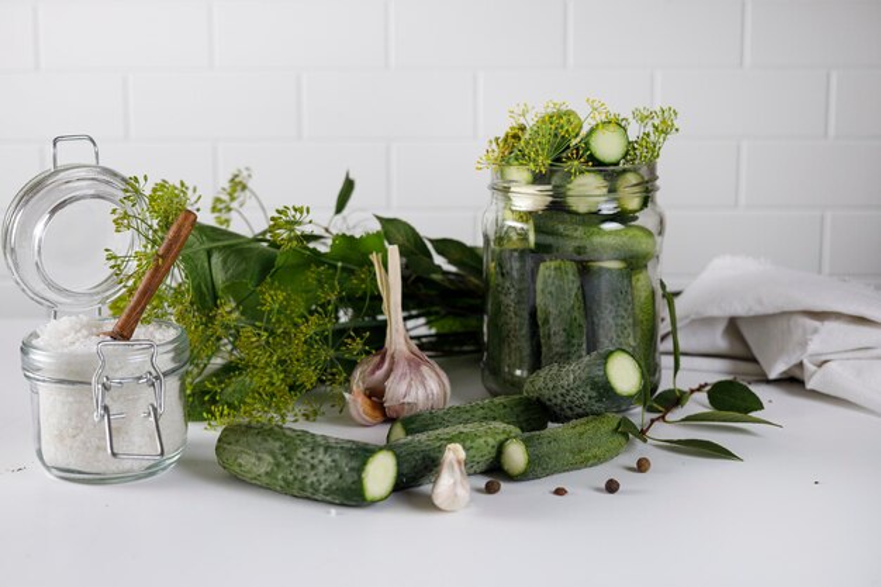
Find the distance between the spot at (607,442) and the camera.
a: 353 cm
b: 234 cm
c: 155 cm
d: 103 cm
d
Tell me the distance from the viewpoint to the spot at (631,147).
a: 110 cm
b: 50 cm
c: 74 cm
a
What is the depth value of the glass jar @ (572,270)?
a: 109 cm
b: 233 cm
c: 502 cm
a
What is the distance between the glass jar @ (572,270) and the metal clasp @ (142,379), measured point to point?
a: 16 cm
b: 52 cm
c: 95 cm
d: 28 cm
d
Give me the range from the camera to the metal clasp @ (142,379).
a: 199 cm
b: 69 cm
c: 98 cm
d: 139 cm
c
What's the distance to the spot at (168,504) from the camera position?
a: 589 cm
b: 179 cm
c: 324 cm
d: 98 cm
d
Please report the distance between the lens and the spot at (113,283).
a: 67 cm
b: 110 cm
b
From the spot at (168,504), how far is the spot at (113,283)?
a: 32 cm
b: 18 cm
b
